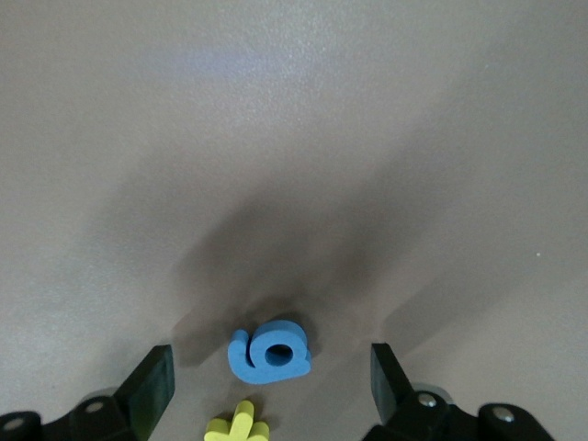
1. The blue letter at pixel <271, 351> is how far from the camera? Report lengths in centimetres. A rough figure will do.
15 cm
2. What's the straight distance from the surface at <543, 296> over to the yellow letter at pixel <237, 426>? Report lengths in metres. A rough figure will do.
0.14 m
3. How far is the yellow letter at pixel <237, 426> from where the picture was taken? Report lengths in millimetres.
154 mm
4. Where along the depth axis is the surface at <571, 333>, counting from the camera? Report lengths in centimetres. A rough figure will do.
16 cm
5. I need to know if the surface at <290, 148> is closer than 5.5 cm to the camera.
no
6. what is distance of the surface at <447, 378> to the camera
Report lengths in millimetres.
159 mm
